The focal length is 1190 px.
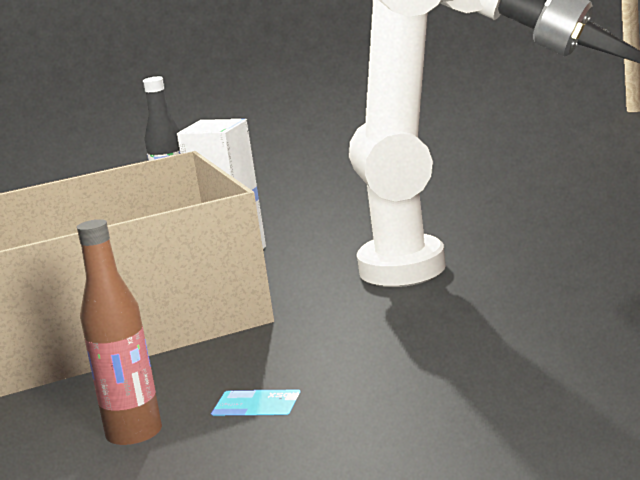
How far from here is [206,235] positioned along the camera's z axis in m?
1.42

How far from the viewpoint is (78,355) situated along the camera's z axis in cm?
140.1

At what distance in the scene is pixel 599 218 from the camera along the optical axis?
1.68 metres

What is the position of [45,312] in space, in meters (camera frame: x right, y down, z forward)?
(-0.317, 0.084, 1.372)

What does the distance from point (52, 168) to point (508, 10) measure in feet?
3.68

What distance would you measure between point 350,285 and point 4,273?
17.93 inches

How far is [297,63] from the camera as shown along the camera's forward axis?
3.10 m

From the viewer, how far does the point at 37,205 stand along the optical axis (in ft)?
5.23

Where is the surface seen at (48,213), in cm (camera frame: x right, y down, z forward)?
(-36.6, -3.6, 160.2)

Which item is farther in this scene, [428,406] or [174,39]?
[174,39]

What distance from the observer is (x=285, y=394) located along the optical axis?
128.6cm

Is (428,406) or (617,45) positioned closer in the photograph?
(428,406)

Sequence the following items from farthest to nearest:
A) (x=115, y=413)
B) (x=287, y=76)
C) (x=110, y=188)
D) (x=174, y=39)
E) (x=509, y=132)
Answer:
(x=174, y=39) → (x=287, y=76) → (x=509, y=132) → (x=110, y=188) → (x=115, y=413)

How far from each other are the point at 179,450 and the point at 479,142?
1110 mm

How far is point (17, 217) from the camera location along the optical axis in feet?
5.21

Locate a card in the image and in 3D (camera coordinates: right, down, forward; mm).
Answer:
(256,402), at (-68, 174, 1276)

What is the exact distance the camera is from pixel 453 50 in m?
2.99

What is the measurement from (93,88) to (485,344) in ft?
6.68
